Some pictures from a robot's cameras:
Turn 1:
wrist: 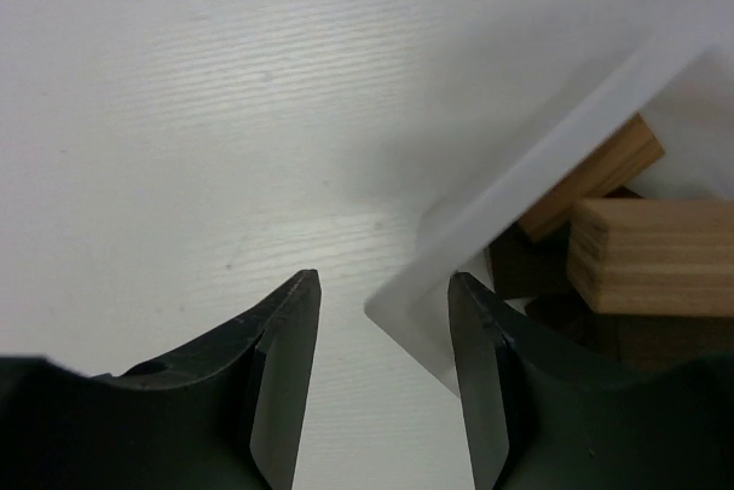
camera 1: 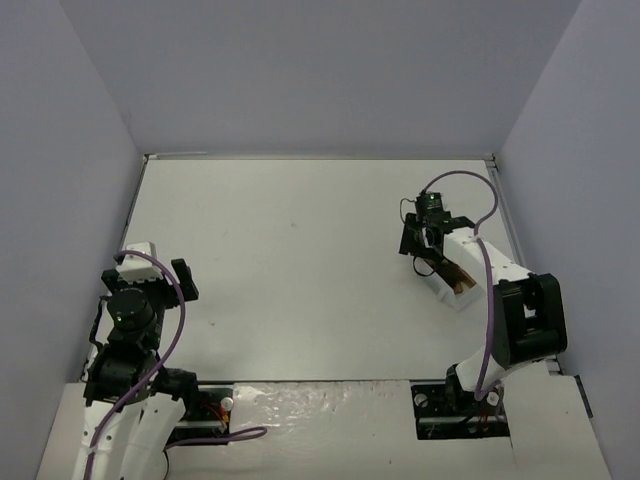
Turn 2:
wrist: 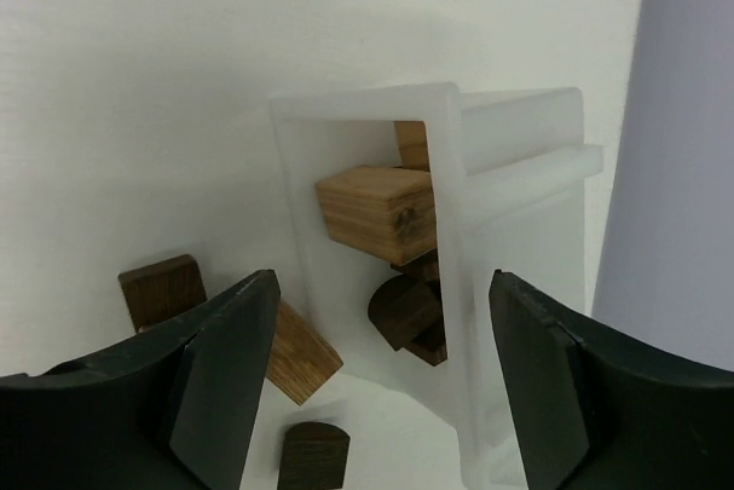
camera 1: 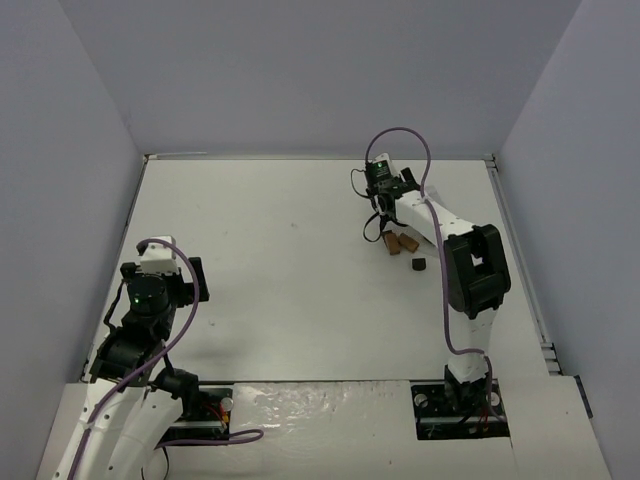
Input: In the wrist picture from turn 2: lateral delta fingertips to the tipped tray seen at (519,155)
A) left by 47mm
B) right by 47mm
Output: B)
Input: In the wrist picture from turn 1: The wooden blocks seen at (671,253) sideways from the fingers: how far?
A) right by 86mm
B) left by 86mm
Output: A)
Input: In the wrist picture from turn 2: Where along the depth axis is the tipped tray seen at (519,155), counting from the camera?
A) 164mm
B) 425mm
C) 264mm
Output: A)
